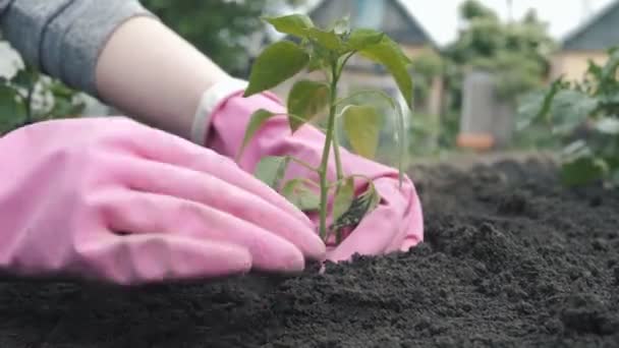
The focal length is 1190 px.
- Which sits in front relative to the camera, the green leaf seen at [392, 64] or the pink rubber glove seen at [307, 148]?
- The green leaf.
- I'm about to grab the young pepper plant seen at [335, 108]. How wide is it (meters)? Roughly is fine.
- 0.15 m.
- how far is the young pepper plant seen at [335, 108] from the pink rubber glove seen at [307, 148] in real life
(in meters) Roughly is fine.
- 0.10 m.
